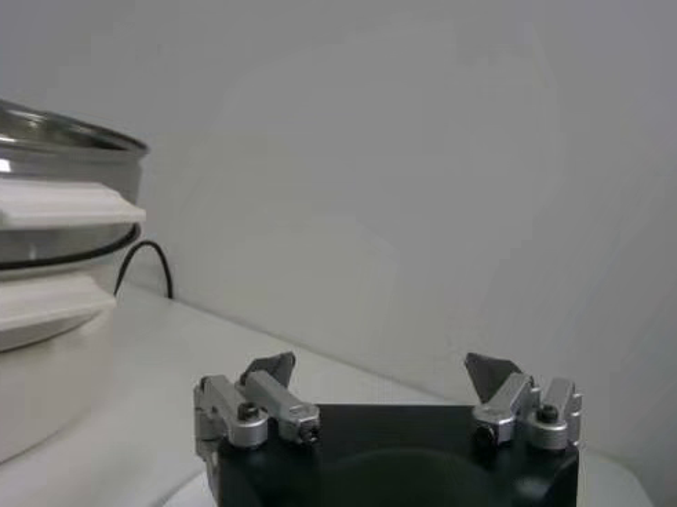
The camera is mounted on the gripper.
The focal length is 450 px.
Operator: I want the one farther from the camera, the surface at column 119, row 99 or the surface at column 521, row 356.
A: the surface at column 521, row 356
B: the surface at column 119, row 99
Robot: B
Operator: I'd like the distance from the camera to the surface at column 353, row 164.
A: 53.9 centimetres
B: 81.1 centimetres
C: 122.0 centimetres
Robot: A
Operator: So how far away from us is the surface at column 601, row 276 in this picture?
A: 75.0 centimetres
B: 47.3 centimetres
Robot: B
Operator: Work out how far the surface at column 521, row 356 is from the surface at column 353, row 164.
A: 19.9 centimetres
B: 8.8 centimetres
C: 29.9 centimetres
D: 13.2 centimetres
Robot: C
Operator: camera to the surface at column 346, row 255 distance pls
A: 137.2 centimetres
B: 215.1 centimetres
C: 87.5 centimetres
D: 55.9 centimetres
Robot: D
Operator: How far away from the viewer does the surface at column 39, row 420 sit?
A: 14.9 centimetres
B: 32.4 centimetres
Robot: B
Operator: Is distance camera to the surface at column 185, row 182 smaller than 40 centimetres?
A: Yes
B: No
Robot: B
